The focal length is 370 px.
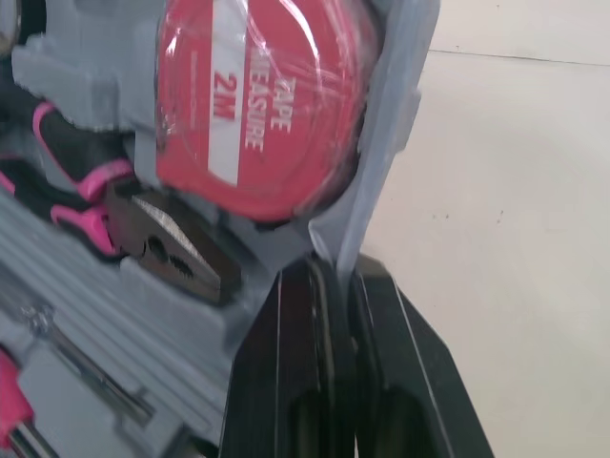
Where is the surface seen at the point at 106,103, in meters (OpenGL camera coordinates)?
(-0.064, 0.040, -0.120)

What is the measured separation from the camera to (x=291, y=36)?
2.79 inches

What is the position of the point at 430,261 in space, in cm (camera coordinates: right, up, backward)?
(4.8, -1.3, -14.5)

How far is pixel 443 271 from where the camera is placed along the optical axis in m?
0.14

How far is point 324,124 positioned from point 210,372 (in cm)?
7.9

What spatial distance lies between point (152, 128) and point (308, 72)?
0.06 meters

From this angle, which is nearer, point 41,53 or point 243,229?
point 243,229

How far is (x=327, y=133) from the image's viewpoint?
7.4 centimetres

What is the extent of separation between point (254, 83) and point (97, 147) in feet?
0.24

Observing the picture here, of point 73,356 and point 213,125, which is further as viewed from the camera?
point 73,356

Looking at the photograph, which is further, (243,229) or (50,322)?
(50,322)

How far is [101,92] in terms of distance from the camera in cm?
11.8

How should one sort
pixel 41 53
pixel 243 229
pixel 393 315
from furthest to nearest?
pixel 41 53 > pixel 243 229 > pixel 393 315

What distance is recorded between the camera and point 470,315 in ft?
0.43

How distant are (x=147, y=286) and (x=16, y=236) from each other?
8.2 centimetres

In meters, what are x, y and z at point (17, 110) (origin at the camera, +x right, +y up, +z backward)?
(-0.107, 0.044, -0.138)

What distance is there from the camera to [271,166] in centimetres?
8.1

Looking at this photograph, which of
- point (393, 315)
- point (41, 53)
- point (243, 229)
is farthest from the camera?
point (41, 53)

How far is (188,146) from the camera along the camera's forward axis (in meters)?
0.09

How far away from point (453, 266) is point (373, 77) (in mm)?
94

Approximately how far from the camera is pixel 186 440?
10.8 cm

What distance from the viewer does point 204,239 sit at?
4.17 inches

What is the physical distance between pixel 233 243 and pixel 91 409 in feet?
0.25
